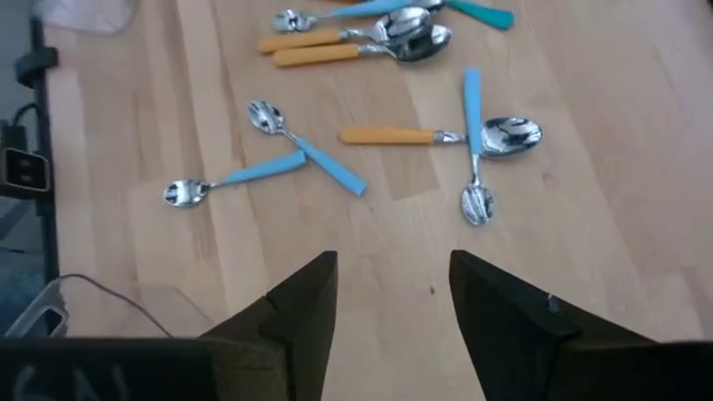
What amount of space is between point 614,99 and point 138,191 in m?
0.500

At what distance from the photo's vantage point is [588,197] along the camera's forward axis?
0.327 m

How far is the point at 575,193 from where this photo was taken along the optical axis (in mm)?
329

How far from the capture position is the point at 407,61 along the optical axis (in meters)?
0.369

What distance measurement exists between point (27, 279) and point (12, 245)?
45 millimetres

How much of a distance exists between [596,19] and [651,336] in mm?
305

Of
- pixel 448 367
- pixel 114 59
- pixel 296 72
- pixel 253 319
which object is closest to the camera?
pixel 253 319

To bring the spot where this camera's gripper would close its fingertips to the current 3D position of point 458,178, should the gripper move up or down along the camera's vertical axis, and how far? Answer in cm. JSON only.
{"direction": "up", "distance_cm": 4.1}

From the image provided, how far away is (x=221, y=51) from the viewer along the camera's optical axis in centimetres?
41.4

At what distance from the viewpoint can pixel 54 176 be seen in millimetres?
414

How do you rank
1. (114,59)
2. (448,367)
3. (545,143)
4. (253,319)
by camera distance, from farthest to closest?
(114,59) > (545,143) > (448,367) > (253,319)

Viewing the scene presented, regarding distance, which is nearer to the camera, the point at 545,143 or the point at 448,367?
the point at 448,367

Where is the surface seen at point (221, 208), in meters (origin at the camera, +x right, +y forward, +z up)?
(-0.144, 0.376, -0.007)

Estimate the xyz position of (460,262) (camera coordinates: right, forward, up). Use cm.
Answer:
(2.8, 9.7, -1.6)

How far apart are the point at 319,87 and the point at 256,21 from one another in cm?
11.8

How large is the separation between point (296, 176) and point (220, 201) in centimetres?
8.7

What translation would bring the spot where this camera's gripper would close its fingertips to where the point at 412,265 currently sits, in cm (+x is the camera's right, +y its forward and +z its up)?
(4.1, 22.8, -4.1)

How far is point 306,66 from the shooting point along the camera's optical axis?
0.394 m

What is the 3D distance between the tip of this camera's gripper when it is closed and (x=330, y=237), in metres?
0.248

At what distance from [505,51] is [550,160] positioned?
0.403 feet

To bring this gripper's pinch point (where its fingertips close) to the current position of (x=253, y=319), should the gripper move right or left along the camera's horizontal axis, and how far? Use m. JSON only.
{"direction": "left", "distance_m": 0.029}

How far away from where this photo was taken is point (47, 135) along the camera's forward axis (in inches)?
16.81

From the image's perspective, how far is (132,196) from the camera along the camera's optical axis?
394mm

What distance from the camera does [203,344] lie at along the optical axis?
0.112 ft

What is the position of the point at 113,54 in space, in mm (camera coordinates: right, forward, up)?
(-301, 436, 182)

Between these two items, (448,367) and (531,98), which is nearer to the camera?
(448,367)
